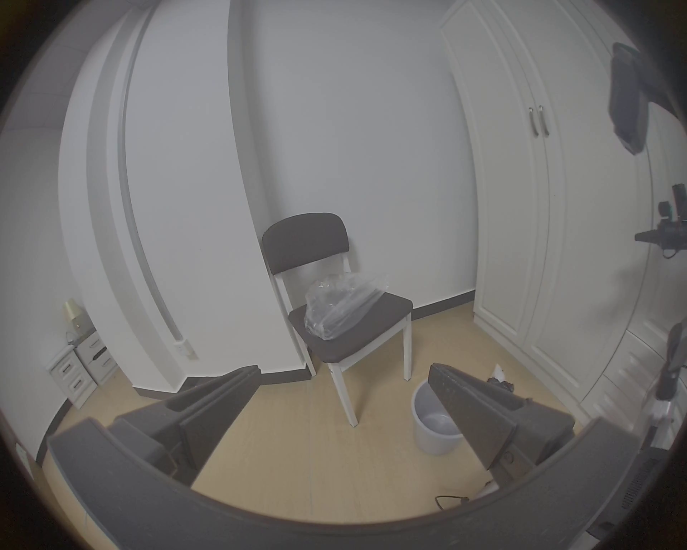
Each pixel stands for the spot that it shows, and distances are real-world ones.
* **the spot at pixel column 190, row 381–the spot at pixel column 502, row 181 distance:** 200.1 cm
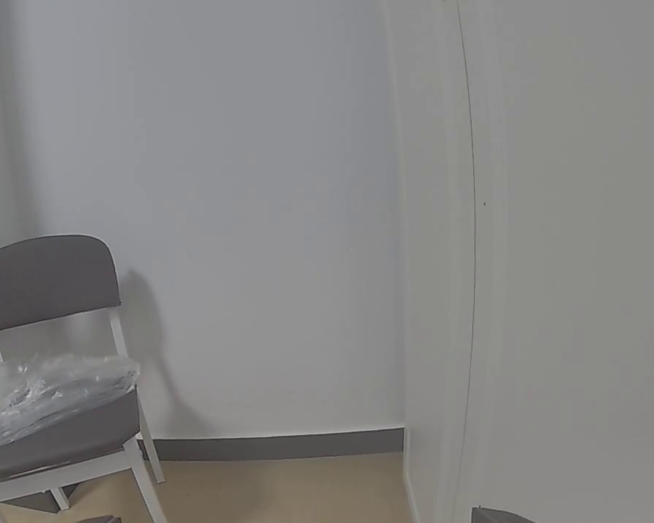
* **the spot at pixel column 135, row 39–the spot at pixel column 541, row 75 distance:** 102.0 cm
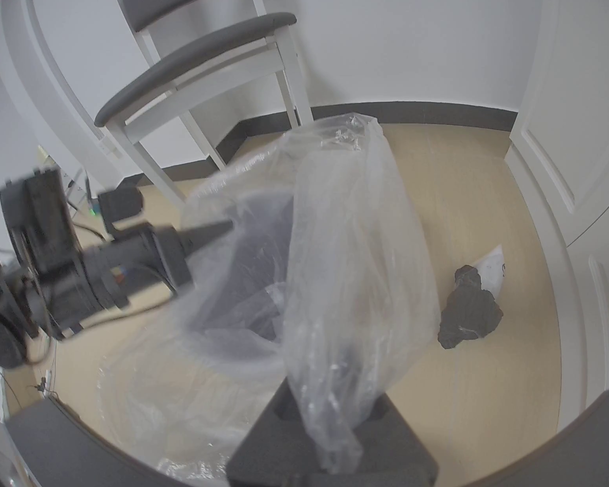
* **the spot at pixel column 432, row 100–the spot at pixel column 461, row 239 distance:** 55.5 cm
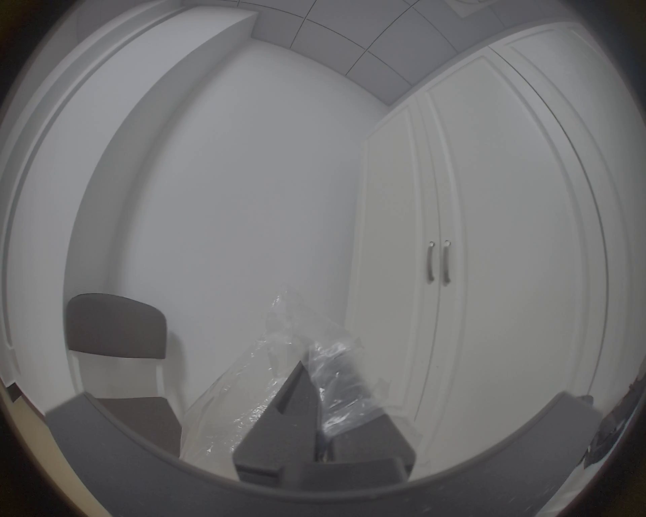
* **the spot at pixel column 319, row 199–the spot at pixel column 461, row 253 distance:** 80.7 cm
